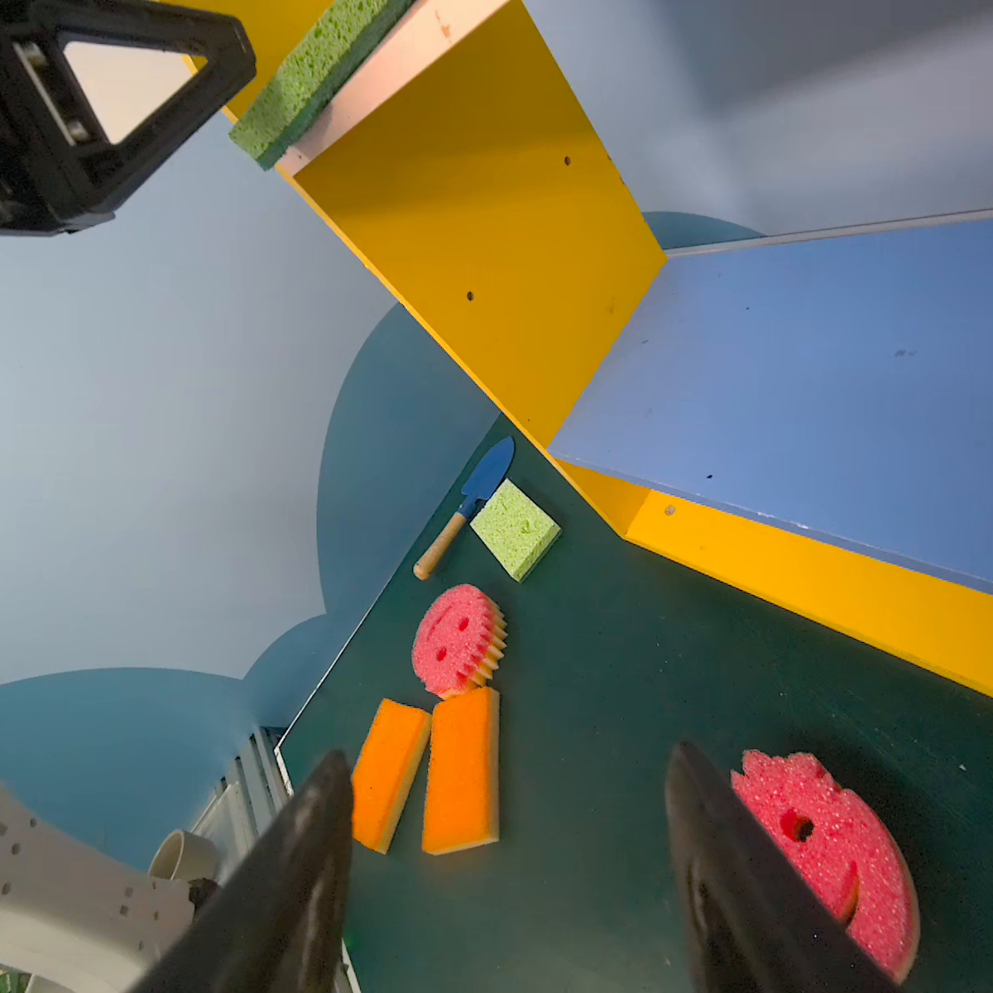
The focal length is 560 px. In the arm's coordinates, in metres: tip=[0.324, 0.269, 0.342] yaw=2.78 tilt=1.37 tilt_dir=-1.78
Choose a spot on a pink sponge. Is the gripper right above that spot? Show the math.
Pink sponge: at (816, 818)
Where the gripper would land: below the picture
Offset right in the picture ≈ -0.003 m
Offset up in the picture ≈ 0.066 m
Picture right, in the arm's axes = (cos(yaw), sin(yaw)) = (cos(2.78), sin(2.78)) = (-0.935, 0.354)
Picture up, in the arm's axes = (-sin(yaw), cos(yaw)) = (-0.354, -0.935)
Move = offset right × picture right + offset up × picture up = -0.003 × (-0.935, 0.354) + 0.066 × (-0.354, -0.935) = (-0.021, -0.063) m
Goal = tip + move = (0.324, 0.269) + (-0.021, -0.063) = (0.303, 0.206) m
Distance to move = √((-0.021)² + (-0.063)²) = 0.066 m
Lined up (within 0.02 m)? 0.066 ≥ 0.02, so no
